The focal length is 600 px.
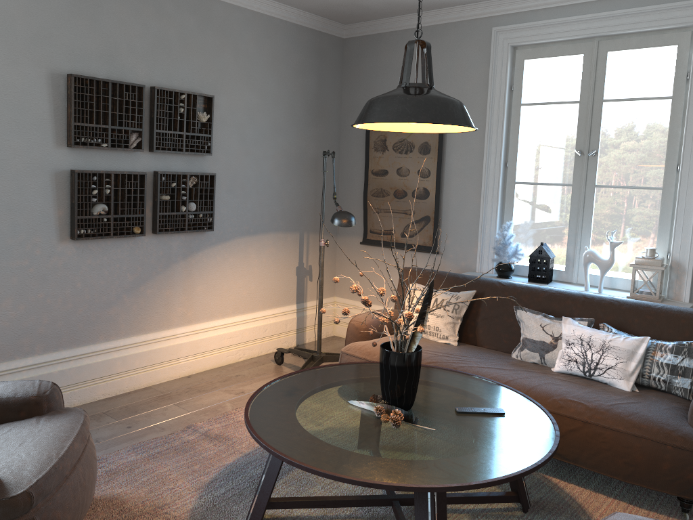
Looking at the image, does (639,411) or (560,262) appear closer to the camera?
(639,411)

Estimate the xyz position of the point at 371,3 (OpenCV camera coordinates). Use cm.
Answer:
(19, -187, 445)

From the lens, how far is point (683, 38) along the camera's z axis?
11.9ft

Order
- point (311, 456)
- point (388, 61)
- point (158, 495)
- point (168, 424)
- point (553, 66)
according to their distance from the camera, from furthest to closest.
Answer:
point (388, 61) > point (553, 66) > point (168, 424) > point (158, 495) > point (311, 456)

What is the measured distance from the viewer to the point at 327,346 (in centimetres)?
518

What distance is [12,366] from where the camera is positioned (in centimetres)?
340

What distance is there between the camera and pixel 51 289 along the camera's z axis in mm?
3537

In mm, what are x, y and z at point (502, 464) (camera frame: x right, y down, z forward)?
(545, 729, 2096)

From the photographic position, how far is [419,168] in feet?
15.8

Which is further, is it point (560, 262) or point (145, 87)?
point (560, 262)

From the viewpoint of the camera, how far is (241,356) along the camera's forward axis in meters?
4.69

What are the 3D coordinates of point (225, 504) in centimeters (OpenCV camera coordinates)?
(-53, 109, 264)

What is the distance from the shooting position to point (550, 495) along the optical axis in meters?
2.83

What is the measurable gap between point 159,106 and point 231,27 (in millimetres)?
886

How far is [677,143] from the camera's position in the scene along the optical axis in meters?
3.70

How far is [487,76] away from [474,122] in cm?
34

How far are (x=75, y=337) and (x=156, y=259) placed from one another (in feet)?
2.34

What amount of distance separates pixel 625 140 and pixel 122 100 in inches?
126

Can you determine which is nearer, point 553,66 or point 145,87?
point 145,87

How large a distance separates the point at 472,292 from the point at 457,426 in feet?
5.15

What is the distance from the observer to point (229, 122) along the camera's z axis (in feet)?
14.4

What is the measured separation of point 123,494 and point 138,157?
211 centimetres

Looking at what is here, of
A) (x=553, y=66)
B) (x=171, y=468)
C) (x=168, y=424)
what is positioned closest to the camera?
(x=171, y=468)
